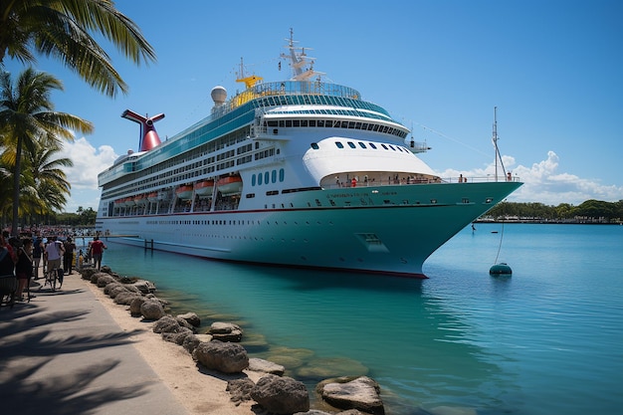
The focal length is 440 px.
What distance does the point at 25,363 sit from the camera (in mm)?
7117

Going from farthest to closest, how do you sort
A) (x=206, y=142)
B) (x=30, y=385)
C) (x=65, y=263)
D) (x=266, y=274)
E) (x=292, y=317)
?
(x=206, y=142) → (x=266, y=274) → (x=65, y=263) → (x=292, y=317) → (x=30, y=385)

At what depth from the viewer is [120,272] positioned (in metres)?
29.1

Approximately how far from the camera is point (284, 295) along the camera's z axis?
755 inches

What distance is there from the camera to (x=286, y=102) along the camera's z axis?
28.7 meters

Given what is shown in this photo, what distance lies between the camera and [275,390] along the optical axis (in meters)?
6.24

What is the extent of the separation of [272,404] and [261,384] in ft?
1.36

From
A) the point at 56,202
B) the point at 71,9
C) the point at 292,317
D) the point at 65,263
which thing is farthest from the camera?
the point at 56,202

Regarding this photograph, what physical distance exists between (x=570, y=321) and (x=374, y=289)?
26.1 feet

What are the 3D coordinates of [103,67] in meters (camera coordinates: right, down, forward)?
(-6.62, -4.48, 13.98)

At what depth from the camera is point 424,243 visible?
70.0 feet

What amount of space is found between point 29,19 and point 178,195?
29.3 metres

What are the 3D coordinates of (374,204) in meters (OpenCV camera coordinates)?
(2.99, -0.14, 20.72)

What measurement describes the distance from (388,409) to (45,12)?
1321 cm

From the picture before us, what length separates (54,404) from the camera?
217 inches

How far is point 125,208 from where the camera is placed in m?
63.5

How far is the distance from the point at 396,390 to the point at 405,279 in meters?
14.9

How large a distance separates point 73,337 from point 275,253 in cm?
1785

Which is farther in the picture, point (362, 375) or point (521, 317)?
point (521, 317)

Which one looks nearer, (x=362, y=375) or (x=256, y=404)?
(x=256, y=404)

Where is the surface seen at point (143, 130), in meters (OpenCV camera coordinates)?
(-26.14, -11.94, 68.31)

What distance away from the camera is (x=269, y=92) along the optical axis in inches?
1235

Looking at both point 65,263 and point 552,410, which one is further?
point 65,263
